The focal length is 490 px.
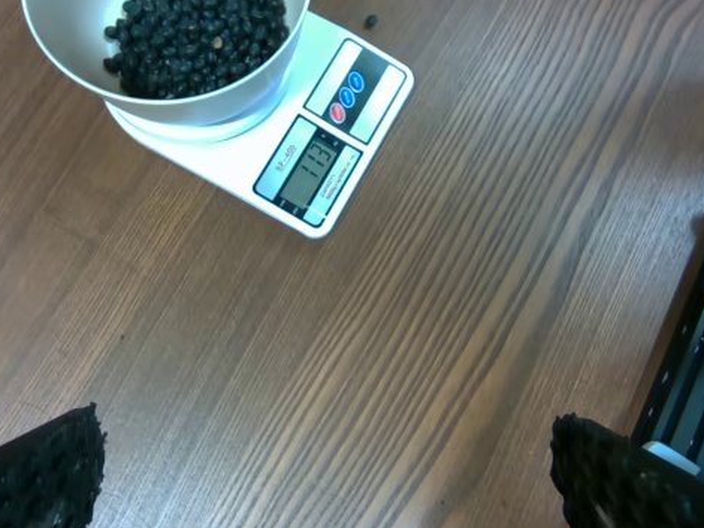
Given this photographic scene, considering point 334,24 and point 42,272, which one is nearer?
point 42,272

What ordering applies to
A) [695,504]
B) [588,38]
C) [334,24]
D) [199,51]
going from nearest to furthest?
[695,504]
[199,51]
[334,24]
[588,38]

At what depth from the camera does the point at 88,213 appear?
0.346 metres

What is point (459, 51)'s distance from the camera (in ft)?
1.288

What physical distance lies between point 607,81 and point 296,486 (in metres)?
0.392

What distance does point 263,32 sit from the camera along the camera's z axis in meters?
0.322

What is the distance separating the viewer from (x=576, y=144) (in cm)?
38.5

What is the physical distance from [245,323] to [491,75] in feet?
0.894

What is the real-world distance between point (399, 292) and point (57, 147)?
0.275 m

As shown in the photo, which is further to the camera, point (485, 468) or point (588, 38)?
point (588, 38)

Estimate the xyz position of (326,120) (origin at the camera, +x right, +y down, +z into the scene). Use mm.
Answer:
(-19, -104, 352)

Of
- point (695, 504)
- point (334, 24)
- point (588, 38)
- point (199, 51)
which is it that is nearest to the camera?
point (695, 504)

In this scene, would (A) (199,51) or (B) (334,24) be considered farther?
(B) (334,24)

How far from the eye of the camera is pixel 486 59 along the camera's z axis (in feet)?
1.290

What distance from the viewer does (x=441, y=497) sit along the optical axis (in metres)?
0.329

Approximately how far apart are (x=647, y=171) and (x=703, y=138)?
2.27 inches

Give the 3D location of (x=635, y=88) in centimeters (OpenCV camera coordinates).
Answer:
(23.1, -14.2, 39.8)

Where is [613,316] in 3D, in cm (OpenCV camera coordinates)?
(19.3, 3.9, 36.2)

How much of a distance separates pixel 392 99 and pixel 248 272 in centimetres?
16.6

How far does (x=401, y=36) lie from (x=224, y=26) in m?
0.146

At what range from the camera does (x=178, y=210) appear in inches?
13.83

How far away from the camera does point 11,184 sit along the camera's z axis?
0.345 meters

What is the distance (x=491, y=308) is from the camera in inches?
14.01
